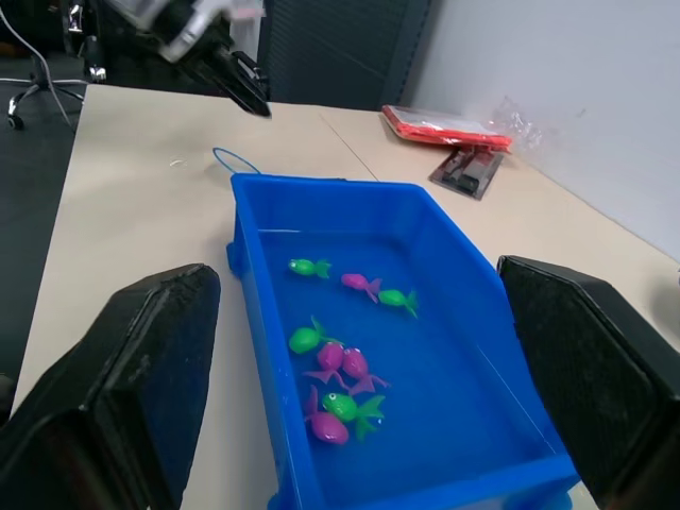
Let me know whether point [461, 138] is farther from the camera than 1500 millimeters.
Nope.
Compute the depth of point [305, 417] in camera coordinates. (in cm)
25.0 centimeters.
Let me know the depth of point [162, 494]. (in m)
0.064 meters.
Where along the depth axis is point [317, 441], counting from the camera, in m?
0.246 meters.
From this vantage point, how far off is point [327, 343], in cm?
29.6 centimeters.
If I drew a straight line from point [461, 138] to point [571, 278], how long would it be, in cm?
70.4 centimeters.
